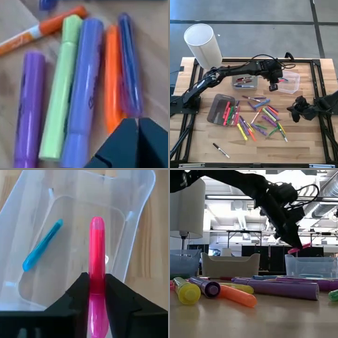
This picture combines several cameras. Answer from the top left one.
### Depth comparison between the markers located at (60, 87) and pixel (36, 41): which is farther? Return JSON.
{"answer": "pixel (36, 41)"}

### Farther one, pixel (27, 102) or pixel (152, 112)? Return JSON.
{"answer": "pixel (27, 102)"}

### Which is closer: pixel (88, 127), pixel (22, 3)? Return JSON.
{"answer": "pixel (88, 127)"}

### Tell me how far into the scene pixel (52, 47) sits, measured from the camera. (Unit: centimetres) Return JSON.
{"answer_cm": 27.2}

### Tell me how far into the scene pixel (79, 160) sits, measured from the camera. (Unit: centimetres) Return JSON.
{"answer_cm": 19.6}

